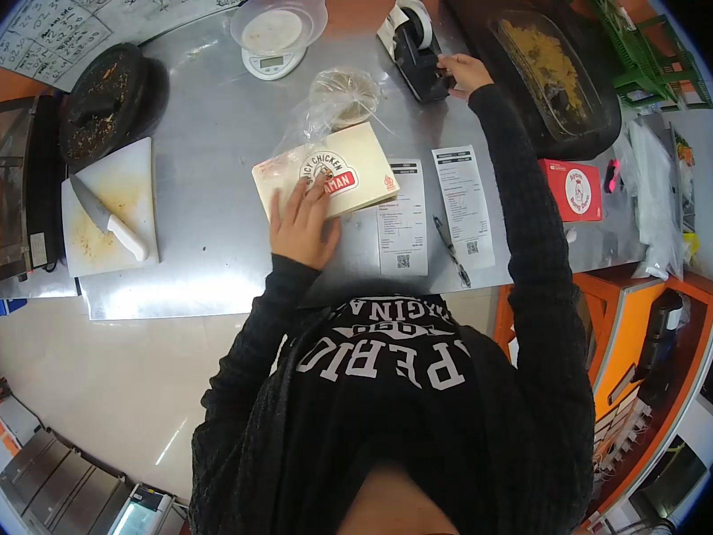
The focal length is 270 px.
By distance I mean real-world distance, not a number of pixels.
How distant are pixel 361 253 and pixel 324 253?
9.9cm

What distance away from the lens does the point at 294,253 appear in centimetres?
33.2

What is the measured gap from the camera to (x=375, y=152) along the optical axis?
34.9 centimetres

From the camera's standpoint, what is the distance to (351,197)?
1.158ft

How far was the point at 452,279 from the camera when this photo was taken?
456 mm

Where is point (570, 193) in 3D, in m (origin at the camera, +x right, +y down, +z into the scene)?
(0.393, -0.138, 0.373)

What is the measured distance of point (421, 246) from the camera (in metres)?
0.441

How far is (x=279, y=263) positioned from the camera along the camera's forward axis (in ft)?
1.166

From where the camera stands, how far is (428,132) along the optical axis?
1.543ft

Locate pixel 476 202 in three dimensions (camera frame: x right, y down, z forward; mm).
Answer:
(206, -111, 428)

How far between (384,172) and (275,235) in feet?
0.545

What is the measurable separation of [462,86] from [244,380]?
0.467 metres

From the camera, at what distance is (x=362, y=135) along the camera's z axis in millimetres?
347

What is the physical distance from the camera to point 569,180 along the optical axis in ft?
1.214

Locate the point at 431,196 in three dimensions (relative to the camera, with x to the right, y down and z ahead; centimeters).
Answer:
(12.4, -11.7, 42.9)
